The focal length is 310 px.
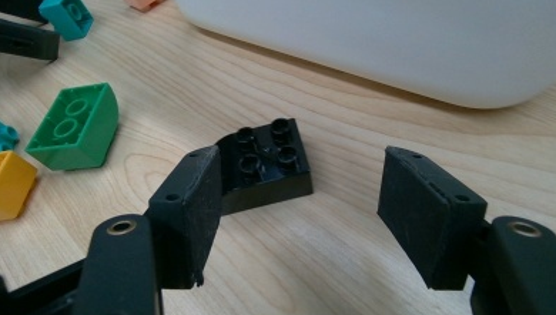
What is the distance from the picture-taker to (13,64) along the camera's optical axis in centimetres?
26.6

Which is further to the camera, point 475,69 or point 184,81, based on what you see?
point 184,81

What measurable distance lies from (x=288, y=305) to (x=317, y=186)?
53 mm

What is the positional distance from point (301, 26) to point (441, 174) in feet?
0.38

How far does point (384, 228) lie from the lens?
0.415ft

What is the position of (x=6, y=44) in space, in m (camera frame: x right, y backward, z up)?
(-0.203, -0.229, 0.084)

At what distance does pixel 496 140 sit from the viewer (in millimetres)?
141

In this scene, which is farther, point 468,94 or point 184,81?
point 184,81

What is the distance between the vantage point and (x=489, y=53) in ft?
0.39

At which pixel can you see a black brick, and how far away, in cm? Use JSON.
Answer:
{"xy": [264, 163], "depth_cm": 13.3}

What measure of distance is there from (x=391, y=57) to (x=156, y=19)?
0.701 feet

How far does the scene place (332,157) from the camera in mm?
151

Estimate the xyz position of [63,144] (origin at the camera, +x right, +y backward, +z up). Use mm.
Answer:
(-117, -167, 7)

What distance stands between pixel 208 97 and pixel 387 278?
5.58 inches

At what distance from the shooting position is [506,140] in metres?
0.14

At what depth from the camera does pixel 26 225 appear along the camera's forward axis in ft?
0.52

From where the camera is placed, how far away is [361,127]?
159mm
